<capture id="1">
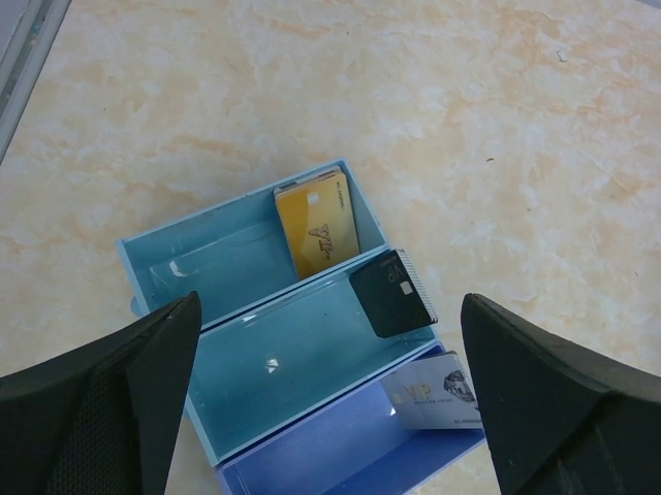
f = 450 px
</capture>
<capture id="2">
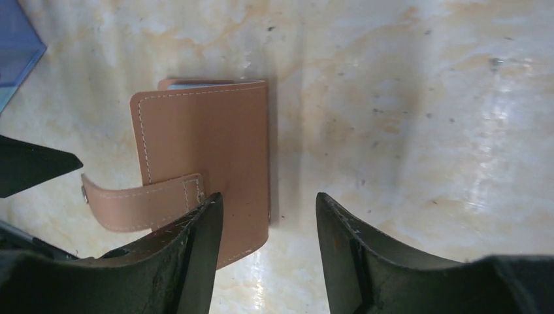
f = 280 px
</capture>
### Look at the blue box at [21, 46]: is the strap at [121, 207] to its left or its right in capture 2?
Right

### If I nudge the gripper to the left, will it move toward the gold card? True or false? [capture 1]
True

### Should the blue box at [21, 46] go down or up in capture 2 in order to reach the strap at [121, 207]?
Down

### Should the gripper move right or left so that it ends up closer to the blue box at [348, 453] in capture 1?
Right

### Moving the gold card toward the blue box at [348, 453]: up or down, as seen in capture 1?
Down

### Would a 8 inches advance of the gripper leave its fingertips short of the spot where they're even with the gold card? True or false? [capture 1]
False

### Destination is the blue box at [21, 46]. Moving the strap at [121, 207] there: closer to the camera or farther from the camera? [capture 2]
Farther

